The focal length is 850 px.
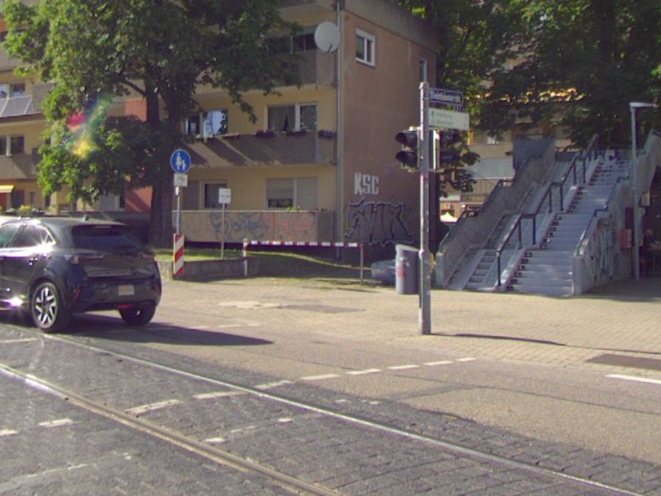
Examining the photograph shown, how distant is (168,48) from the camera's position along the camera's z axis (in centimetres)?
2572

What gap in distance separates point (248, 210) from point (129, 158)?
6367mm

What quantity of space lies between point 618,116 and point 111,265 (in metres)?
30.5

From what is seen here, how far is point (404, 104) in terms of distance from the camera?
118ft

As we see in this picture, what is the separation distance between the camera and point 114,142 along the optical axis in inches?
1028

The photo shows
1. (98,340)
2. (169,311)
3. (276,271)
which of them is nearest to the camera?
(98,340)

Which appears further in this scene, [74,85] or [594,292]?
[74,85]

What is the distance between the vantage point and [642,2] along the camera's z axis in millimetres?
37724

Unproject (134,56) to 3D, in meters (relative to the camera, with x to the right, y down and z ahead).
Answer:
(-6.52, -6.17, 27.51)

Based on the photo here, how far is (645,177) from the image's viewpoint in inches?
1041

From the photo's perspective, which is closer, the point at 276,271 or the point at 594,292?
the point at 594,292

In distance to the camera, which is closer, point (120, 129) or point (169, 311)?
point (169, 311)

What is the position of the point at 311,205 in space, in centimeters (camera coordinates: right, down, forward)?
(-74, -147, 3023)

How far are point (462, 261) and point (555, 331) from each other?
30.7ft

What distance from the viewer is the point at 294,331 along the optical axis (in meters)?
11.9

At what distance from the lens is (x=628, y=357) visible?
10.7 meters

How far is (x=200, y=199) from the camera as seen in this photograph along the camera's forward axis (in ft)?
113

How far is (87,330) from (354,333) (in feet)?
12.0

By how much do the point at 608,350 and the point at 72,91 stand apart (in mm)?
20785

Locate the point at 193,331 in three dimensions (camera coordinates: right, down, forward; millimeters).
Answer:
(-1799, 1052, 11042)

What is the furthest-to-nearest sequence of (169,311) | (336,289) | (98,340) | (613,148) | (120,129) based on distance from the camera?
(613,148)
(120,129)
(336,289)
(169,311)
(98,340)

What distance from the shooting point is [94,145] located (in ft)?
83.9

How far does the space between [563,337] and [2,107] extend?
34.8 metres
